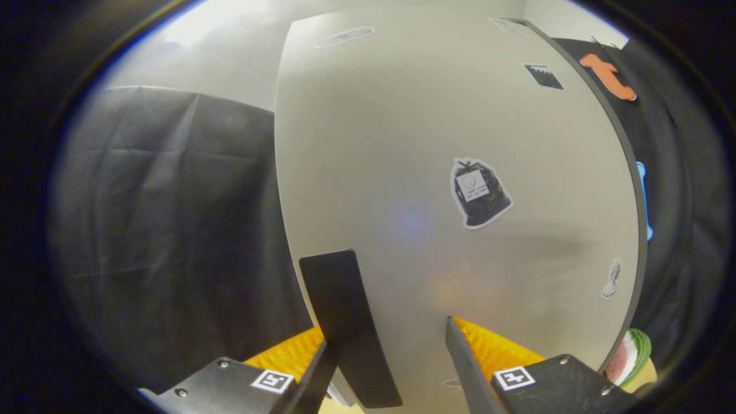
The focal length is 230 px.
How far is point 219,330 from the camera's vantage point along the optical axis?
1.640ft

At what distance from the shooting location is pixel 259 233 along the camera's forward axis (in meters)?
0.74

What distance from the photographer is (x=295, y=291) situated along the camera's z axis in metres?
0.76

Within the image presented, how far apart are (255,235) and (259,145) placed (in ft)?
1.33

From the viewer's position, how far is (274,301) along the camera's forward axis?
682 mm

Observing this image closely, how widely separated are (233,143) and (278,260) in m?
0.52

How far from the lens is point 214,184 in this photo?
0.63 metres

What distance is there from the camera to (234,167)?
2.324ft

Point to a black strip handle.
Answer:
(346, 320)

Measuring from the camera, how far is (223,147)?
67.4 cm

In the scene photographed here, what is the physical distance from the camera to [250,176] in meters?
0.76

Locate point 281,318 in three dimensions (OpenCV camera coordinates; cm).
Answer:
(-31.9, 43.0, 67.5)

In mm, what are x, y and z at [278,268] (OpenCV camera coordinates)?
(-326, 238, 745)
